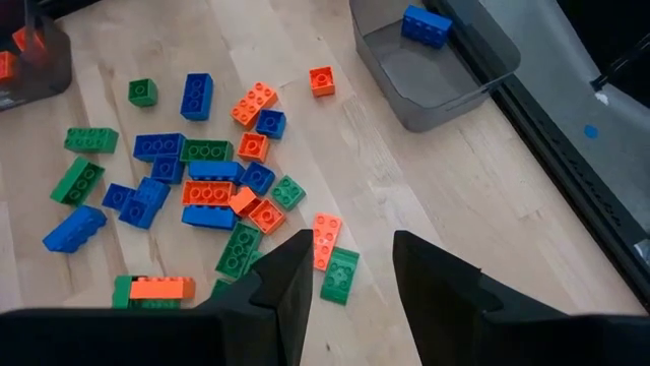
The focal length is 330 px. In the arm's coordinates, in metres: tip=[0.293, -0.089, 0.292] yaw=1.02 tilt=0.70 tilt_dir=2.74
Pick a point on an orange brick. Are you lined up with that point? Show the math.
Orange brick: at (267, 217)
Where the gripper would land if lowered vertically: (368, 282)
Error right in the picture: about -0.121 m
Error up in the picture: about 0.077 m
Picture right, in the arm's axes = (cos(yaw), sin(yaw)) = (cos(1.02), sin(1.02)) = (0.523, 0.852)
Picture up, in the arm's axes = (-sin(yaw), cos(yaw)) = (-0.852, 0.523)
Move = error right * picture right + error up * picture up = -0.121 * (0.523, 0.852) + 0.077 * (-0.852, 0.523) = (-0.129, -0.063) m
New position = tip + move = (0.293, -0.089) + (-0.129, -0.063) = (0.164, -0.152) m
Length of the move = sqrt((-0.129)^2 + (-0.063)^2) = 0.144 m
Lined up (within 0.02 m)? 0.144 >= 0.02, so no
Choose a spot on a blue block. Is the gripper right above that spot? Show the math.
Blue block: at (82, 224)
Where the gripper would land if lowered vertically: (368, 282)
Error right in the picture: about -0.357 m
Error up in the picture: about 0.069 m
Picture right, in the arm's axes = (cos(yaw), sin(yaw)) = (cos(1.02), sin(1.02)) = (0.523, 0.852)
Picture up, in the arm's axes = (-sin(yaw), cos(yaw)) = (-0.852, 0.523)
Move = error right * picture right + error up * picture up = -0.357 * (0.523, 0.852) + 0.069 * (-0.852, 0.523) = (-0.245, -0.268) m
New position = tip + move = (0.293, -0.089) + (-0.245, -0.268) = (0.048, -0.357) m
Length of the move = sqrt((-0.245)^2 + (-0.268)^2) = 0.363 m
Lined up (within 0.02 m)? 0.363 >= 0.02, so no
